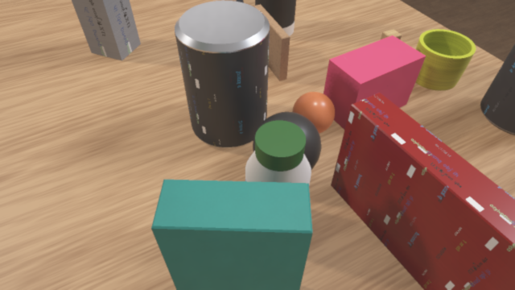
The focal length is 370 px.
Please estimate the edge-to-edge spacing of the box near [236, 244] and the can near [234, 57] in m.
0.120 m.

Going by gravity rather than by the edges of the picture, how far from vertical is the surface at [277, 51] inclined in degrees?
0 degrees.

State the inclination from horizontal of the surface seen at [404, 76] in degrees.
90 degrees.

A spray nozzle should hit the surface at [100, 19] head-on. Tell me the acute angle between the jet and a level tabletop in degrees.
0 degrees.

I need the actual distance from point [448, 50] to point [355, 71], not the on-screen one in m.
0.162 m.

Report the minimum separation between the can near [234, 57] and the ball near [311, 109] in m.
0.024 m.

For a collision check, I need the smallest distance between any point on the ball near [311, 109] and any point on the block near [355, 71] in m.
0.007 m.

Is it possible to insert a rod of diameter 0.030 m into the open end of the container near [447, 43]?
Yep.

